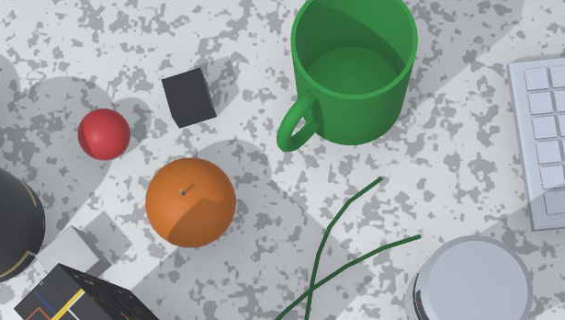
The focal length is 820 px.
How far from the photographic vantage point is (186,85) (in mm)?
623

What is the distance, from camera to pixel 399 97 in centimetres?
56.9

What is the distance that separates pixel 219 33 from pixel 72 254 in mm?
211

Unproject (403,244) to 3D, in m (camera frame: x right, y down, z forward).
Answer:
(0.091, 0.063, 0.615)

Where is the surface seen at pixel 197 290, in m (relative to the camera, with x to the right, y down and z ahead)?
(-0.064, 0.098, 0.615)

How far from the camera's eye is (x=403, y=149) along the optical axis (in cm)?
63.2

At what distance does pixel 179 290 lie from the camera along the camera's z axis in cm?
61.6

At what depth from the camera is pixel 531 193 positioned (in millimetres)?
605

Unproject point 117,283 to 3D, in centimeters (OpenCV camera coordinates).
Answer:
(-12.5, 9.4, 62.0)

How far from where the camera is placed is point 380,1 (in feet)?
1.839

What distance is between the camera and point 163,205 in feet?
1.883

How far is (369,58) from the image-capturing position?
648mm

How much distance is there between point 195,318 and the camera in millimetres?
610
